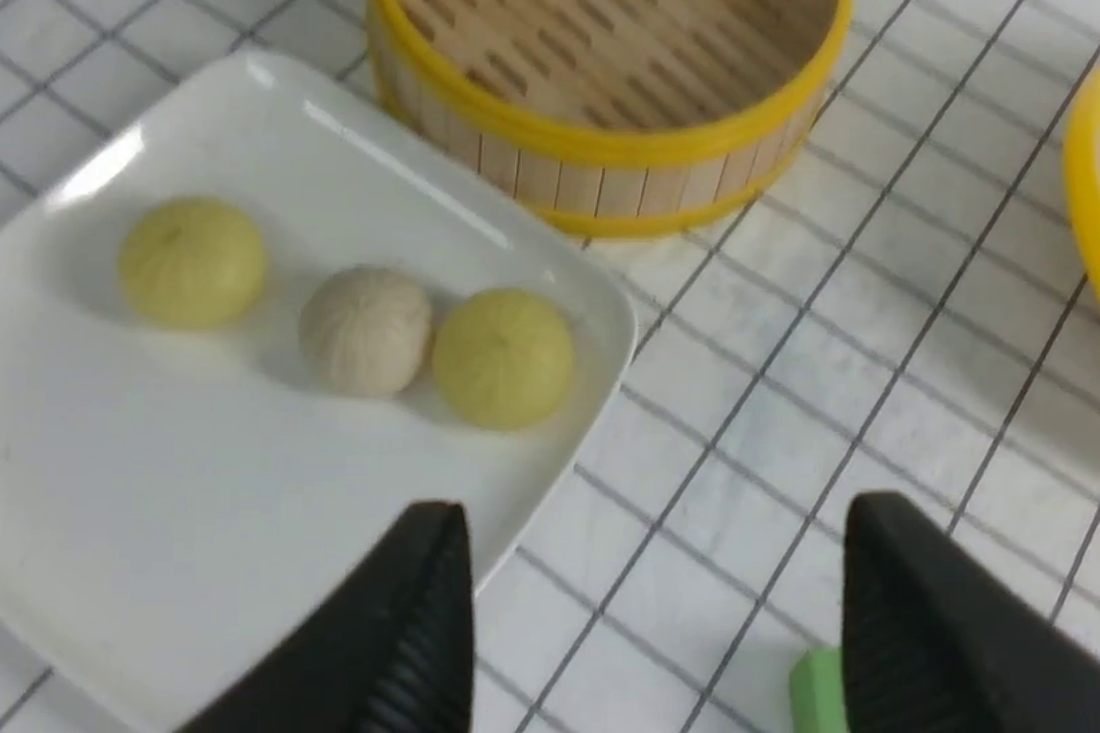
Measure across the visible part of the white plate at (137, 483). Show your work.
Real span ≈ 24.7 cm
Edges: (5, 622), (476, 177)
Span in pixels = √((476 − 5)² + (622 − 177)²) = 648 px
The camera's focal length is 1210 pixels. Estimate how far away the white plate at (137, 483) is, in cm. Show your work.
Depth = focal length × real span ÷ span in pixels = 1210 × 24.7 ÷ 648 = 46.1 cm
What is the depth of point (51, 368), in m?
0.480
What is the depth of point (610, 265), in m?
0.540
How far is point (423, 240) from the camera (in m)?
0.528
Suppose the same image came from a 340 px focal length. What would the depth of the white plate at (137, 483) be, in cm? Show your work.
Depth = focal length × real span ÷ span in pixels = 340 × 24.7 ÷ 648 = 13.0 cm
